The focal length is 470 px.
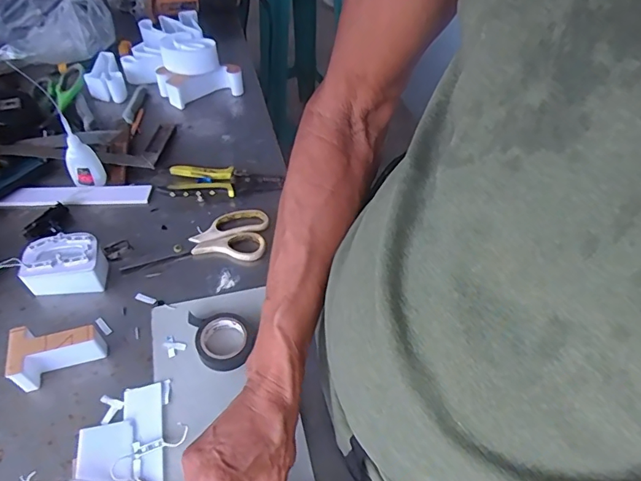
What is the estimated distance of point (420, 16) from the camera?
29.4 cm

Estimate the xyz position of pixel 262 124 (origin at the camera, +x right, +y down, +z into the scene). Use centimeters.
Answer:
(-9.6, -18.9, 76.3)

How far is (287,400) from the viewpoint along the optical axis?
36.7 centimetres

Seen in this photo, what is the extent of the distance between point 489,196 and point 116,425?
0.400 metres

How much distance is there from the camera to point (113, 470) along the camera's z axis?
0.411 meters

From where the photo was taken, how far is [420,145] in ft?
0.994

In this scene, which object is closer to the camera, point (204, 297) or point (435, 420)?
point (435, 420)

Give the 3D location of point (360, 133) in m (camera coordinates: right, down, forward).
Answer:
(0.033, -0.090, 0.398)

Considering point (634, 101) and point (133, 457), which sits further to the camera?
point (133, 457)

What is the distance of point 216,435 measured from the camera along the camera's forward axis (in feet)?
1.155

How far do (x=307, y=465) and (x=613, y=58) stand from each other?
395mm

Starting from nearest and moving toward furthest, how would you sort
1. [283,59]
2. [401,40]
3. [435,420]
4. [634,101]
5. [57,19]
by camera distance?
[634,101] → [435,420] → [401,40] → [57,19] → [283,59]

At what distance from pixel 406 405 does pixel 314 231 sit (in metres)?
0.166

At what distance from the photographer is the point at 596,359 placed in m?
0.221

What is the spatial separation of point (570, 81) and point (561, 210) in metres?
0.057

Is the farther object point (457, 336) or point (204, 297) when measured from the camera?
point (204, 297)

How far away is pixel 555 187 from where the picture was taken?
8.38 inches

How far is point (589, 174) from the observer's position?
196 millimetres

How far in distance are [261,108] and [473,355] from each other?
2.113 ft

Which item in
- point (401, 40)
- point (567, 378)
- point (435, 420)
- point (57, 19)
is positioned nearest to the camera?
point (567, 378)

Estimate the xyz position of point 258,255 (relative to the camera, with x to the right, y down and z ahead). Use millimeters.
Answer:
(-78, 18, 582)

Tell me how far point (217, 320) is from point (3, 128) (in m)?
0.474

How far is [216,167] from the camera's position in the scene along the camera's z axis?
2.207 feet
